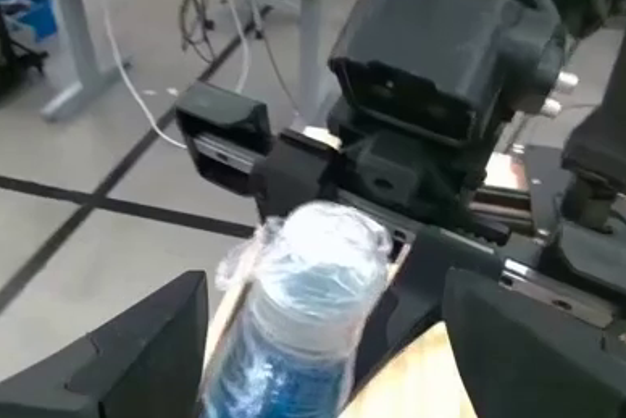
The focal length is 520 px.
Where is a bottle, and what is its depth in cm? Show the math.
Location: (276, 389)
Opposite edges: (231, 332), (351, 384)
Apparent span = sqrt((351 - 231)^2 + (384 - 332)^2) = 131 px
Actual span: about 3.6 cm
Depth = focal length * actual span / apparent span = 520 * 3.6 / 131 = 14.3 cm
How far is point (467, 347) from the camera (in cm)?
9.5
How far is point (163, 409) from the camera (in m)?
0.078
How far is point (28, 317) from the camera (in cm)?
163.7
